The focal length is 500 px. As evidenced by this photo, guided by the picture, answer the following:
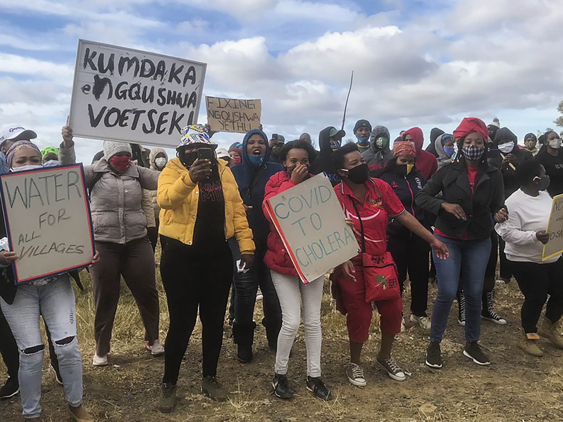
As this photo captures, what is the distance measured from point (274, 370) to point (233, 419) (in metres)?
0.85

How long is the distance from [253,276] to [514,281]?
16.7 ft

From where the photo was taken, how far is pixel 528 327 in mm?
5502

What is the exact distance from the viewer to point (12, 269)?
338 cm

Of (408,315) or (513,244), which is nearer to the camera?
(513,244)

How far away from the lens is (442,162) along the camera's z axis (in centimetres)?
760

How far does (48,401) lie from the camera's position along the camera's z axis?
4313 mm

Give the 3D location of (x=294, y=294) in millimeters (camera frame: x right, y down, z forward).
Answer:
(104, 703, 4287)

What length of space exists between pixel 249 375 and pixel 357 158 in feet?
7.59

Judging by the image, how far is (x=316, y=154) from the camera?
4.98 m

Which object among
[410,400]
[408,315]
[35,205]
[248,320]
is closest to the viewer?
[35,205]

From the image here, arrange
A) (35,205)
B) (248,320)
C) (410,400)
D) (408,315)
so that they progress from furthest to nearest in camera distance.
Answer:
(408,315), (248,320), (410,400), (35,205)

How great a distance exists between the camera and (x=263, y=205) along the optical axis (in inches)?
170

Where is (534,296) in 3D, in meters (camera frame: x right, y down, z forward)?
(2.62, 0.89, 5.36)

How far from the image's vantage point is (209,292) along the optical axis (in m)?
4.12

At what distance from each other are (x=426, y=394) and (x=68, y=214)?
3320 millimetres

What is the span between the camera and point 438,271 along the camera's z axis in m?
4.89

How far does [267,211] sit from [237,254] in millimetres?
997

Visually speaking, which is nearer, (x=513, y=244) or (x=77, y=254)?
(x=77, y=254)

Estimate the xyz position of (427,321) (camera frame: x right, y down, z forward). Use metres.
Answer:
(1.79, 1.36, 6.28)

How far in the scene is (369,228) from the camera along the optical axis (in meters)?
4.45

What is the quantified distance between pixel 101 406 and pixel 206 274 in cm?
147
